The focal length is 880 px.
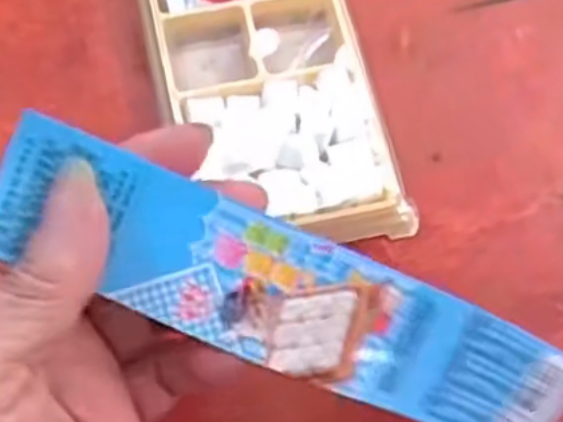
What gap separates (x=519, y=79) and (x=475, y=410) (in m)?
0.135

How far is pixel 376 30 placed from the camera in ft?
1.107

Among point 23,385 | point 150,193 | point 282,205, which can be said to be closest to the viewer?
point 23,385

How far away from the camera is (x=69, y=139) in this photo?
219 millimetres

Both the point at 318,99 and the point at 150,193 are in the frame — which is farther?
the point at 318,99

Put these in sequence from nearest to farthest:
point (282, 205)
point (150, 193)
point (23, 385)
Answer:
1. point (23, 385)
2. point (150, 193)
3. point (282, 205)

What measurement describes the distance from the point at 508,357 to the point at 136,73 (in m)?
0.171

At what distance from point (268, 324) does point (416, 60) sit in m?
0.144

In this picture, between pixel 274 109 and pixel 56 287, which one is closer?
pixel 56 287

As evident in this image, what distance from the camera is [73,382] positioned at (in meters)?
0.239

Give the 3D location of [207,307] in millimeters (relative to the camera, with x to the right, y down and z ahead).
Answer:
(-19, 25, 228)

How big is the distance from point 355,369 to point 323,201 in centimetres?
7.4

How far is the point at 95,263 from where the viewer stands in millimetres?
212

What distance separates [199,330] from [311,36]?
140 millimetres

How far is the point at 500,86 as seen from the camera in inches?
13.01

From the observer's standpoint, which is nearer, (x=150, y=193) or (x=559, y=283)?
(x=150, y=193)

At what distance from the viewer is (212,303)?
22.8 centimetres

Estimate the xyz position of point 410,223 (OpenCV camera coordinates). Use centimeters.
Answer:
(4.4, 0.4, 30.2)

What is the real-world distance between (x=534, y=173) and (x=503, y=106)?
0.028m

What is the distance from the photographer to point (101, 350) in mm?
243

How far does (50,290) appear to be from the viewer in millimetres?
205

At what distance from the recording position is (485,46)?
13.29 inches

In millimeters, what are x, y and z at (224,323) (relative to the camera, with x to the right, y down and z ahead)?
(-15, 30, 229)
